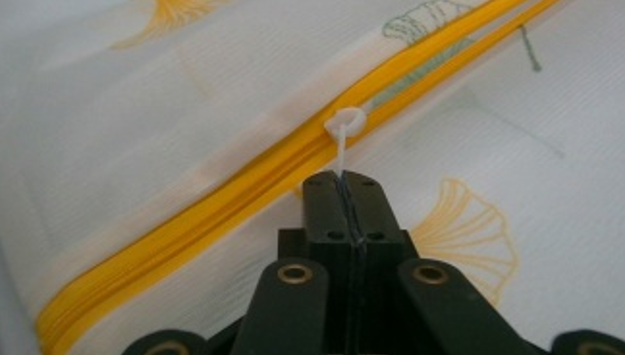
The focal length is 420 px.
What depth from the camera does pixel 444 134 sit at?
0.428ft

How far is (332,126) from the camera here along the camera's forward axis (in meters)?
0.113

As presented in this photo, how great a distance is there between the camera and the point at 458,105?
137mm

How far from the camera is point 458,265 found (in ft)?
0.353

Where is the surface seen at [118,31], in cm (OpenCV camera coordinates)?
(-7.3, -5.5, 15.4)

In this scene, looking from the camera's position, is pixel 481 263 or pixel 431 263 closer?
pixel 431 263

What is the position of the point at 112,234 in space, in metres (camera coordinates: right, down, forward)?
(-0.054, 0.015, 0.110)

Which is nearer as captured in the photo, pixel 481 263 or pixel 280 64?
pixel 481 263

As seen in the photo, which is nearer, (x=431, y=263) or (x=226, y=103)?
(x=431, y=263)

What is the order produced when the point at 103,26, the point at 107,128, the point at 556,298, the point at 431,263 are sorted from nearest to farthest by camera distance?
the point at 431,263
the point at 556,298
the point at 107,128
the point at 103,26

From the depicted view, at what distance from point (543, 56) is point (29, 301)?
175 mm

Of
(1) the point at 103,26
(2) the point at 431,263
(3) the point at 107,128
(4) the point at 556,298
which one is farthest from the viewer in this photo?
(1) the point at 103,26

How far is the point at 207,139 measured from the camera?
12.7 cm

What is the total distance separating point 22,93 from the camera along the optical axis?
137mm

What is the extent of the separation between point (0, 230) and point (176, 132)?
0.055m

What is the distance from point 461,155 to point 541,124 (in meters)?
0.030

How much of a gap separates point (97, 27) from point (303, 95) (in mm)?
86

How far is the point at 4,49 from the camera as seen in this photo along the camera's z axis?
14.8cm

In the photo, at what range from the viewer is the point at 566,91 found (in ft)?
0.463

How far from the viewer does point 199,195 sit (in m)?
0.115

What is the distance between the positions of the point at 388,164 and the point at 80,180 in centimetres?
9.0

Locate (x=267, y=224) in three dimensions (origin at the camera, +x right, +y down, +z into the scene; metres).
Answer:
(-0.012, 0.012, 0.110)

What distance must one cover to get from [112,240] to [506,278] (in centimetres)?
10.2
